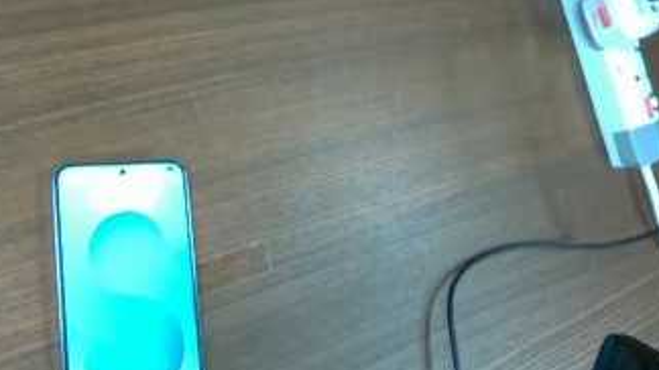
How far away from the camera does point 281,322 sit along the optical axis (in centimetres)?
38.3

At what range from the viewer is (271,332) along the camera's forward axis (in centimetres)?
37.9

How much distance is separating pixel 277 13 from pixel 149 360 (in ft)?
0.721

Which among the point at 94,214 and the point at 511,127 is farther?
the point at 511,127

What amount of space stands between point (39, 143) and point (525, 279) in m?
0.347

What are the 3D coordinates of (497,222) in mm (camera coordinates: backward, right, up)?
(-488, 119, -26)

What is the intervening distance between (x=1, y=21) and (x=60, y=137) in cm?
6.7

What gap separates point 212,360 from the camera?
35.8 centimetres

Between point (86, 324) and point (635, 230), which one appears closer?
point (86, 324)

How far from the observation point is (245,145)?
386 millimetres

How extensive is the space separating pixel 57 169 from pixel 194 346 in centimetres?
11.5

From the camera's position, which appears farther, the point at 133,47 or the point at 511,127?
the point at 511,127

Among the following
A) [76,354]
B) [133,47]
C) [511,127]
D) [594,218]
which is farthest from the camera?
[594,218]

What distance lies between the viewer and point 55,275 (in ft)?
1.047

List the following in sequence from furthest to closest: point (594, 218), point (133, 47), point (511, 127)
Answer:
point (594, 218)
point (511, 127)
point (133, 47)

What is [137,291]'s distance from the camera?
332 mm

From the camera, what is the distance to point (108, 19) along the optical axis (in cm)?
35.0

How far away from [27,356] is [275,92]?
0.200 m

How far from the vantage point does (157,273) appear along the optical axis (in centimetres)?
33.9

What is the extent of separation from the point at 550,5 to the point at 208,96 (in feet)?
1.086

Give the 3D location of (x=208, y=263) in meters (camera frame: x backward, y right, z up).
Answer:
(-0.364, -0.067, -0.043)

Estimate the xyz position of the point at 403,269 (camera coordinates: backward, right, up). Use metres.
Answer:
(-0.436, 0.047, -0.054)

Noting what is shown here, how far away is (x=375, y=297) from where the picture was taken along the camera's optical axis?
42.1 cm
